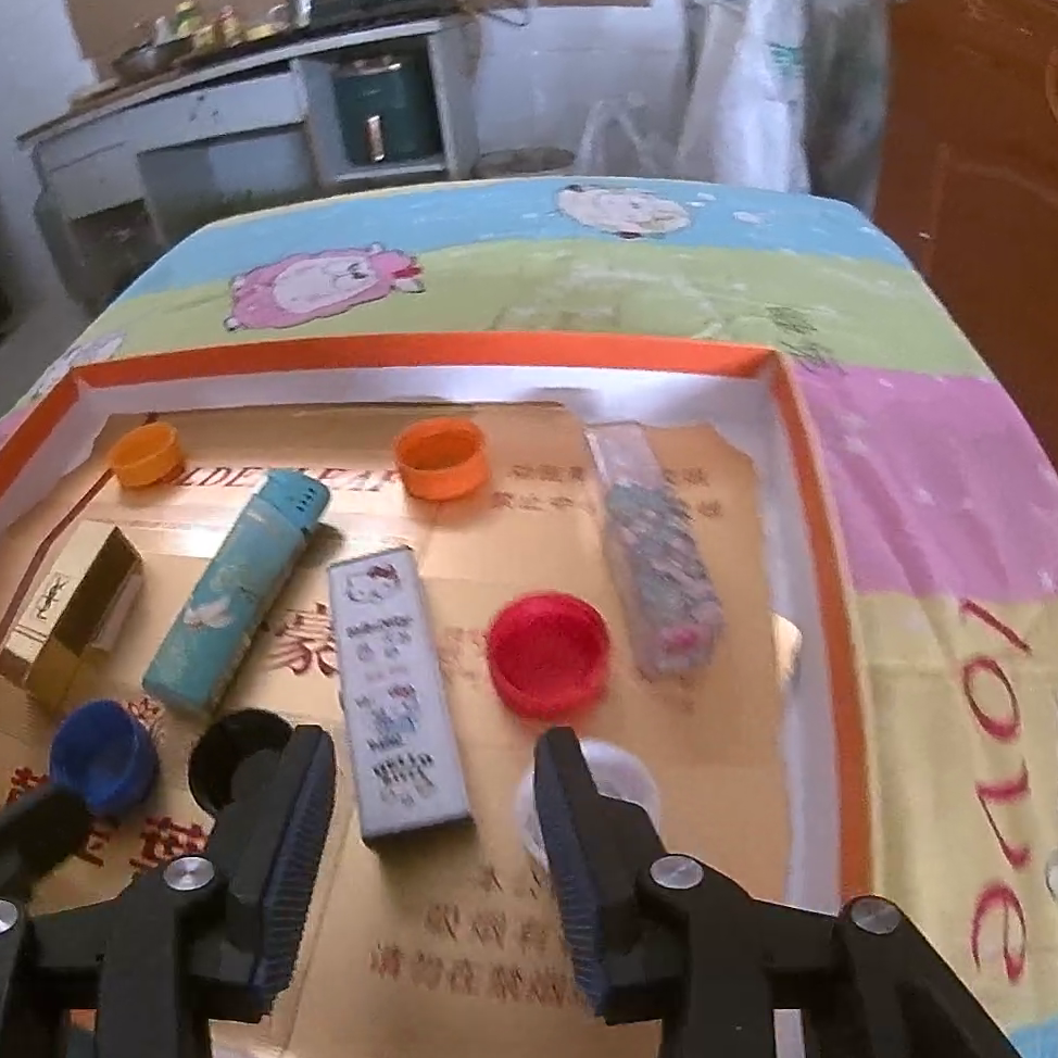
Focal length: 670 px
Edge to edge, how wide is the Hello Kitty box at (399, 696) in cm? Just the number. 2.5
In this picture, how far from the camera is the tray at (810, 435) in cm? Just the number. 16.9
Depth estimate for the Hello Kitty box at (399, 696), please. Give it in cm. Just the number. 15.6
